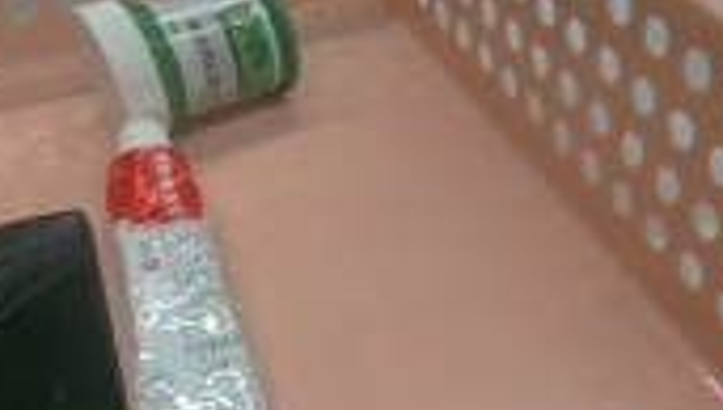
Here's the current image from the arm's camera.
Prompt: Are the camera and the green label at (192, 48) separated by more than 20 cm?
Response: Yes.

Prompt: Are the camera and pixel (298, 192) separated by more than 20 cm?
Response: Yes.

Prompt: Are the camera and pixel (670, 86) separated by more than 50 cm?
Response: No.

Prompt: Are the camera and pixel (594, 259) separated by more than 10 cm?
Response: Yes.

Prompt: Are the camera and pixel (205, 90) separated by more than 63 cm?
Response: No.

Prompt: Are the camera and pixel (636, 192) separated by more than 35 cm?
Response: No.

